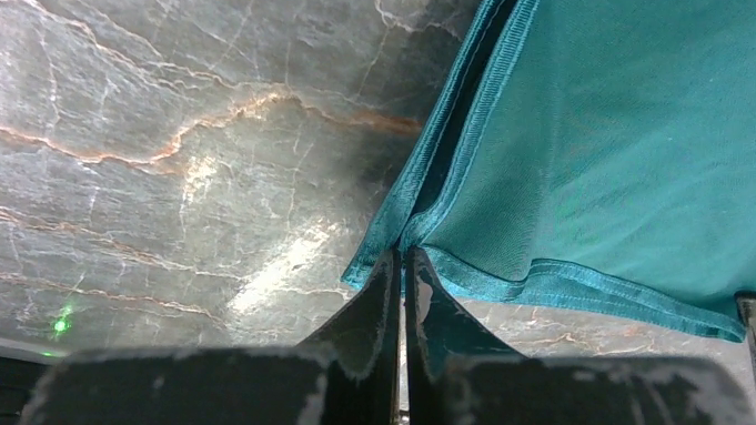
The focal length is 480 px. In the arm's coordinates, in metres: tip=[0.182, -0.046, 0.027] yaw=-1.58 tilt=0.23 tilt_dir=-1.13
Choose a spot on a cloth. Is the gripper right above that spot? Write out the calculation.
Cloth: at (635, 180)
Spot straight below the gripper: (396, 232)
Error right in the image ≈ 0.094 m
Error up in the image ≈ -0.005 m (measured in the arm's xy plane; from this camera angle, the point appears above the landing spot)
Image right, in the arm's axes = (cos(yaw), sin(yaw)) = (cos(-1.58), sin(-1.58)) = (-0.009, -1.000)
Image up, in the arm's axes = (-sin(yaw), cos(yaw)) = (1.000, -0.009)
Move = error right · image right + error up · image up = 0.094 · (-0.009, -1.000) + (-0.005) · (1.000, -0.009) = (-0.006, -0.094) m
Goal = tip + move = (0.182, -0.046) + (-0.006, -0.094) = (0.176, -0.140) m
Distance to move = √((-0.006)² + (-0.094)²) = 0.094 m
Lined up (within 0.02 m)? 0.094 ≥ 0.02, so no
